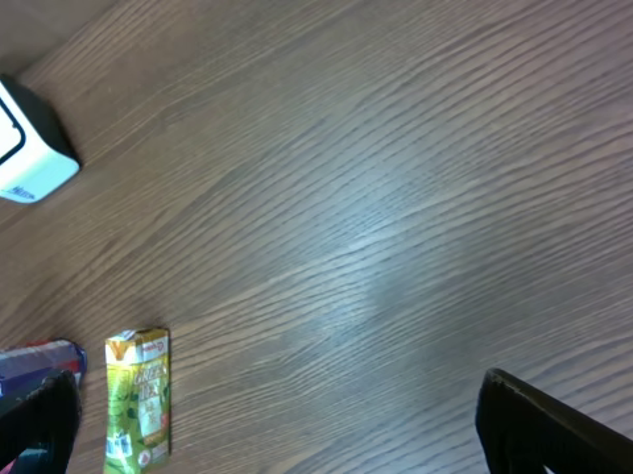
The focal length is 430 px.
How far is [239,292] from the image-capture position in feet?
1.412

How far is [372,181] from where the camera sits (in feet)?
1.350

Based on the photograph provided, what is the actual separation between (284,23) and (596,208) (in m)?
0.337

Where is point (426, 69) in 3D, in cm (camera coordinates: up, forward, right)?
(15.7, 40.8, 10.2)

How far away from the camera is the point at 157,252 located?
0.451 meters

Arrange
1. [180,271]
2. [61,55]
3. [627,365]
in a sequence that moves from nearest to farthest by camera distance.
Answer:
[627,365]
[180,271]
[61,55]

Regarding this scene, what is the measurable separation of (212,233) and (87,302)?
0.568ft

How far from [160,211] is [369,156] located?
0.753 feet

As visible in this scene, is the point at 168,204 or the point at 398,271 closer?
the point at 398,271

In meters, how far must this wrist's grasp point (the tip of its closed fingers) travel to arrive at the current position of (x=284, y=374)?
0.338

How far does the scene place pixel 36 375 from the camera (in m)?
0.389

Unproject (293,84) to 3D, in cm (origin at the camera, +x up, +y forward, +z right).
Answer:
(15.5, 43.2, -2.4)

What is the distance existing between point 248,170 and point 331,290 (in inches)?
5.82

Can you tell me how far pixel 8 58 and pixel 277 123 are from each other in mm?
349

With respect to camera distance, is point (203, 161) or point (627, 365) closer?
point (627, 365)

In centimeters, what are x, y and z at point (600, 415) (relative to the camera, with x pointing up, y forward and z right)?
(-14.4, 36.5, 22.7)

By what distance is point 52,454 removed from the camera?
0.263ft

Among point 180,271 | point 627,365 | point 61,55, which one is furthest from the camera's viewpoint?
point 61,55

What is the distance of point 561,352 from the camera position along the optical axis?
0.373 meters

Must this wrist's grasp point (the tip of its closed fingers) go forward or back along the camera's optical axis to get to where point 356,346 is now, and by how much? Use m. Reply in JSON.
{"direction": "forward", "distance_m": 0.311}

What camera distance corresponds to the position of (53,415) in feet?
0.264

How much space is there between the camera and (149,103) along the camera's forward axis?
18.24 inches

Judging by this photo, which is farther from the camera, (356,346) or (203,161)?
(203,161)

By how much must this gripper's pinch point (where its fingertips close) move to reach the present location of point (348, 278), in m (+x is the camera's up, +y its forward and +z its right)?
(-0.005, 0.316, 0.039)

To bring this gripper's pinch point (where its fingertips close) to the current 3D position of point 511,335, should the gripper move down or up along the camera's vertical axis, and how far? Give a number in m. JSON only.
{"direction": "down", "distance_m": 0.049}

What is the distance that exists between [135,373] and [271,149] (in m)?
0.255

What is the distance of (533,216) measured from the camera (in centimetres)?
38.4
